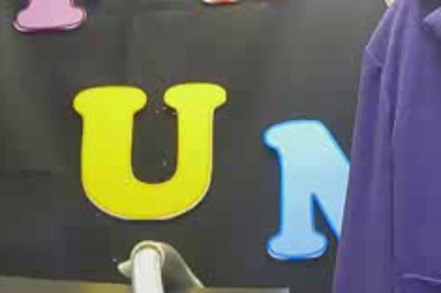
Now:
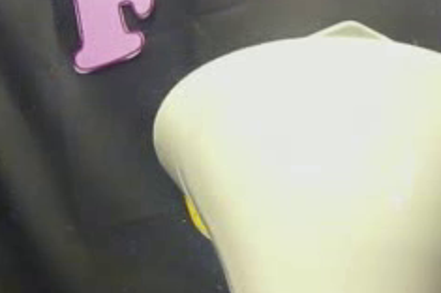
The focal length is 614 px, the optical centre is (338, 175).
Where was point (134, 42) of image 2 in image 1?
[76, 16]
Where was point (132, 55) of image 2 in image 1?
[70, 26]
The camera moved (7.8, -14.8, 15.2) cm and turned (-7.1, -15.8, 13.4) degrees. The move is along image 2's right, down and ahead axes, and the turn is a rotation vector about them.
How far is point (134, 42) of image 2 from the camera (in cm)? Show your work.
Match in image 1: (76, 16)
Lens distortion: too large to triangulate
Depth by eye ≈ 114.5 cm
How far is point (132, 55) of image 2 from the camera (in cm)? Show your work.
Match in image 1: (70, 26)
Lens distortion: too large to triangulate
Depth by eye ≈ 114.6 cm
